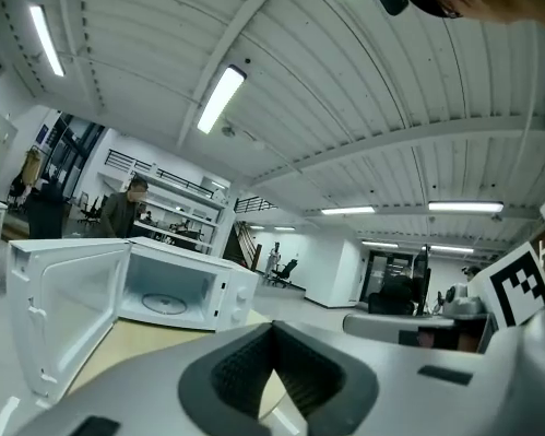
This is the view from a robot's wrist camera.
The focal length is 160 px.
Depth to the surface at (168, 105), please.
85.2 inches.
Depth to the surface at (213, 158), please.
141.7 inches.
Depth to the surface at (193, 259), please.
18.8 inches.
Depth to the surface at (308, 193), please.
163.3 inches.
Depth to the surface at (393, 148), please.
68.7 inches.
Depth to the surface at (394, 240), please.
174.9 inches.
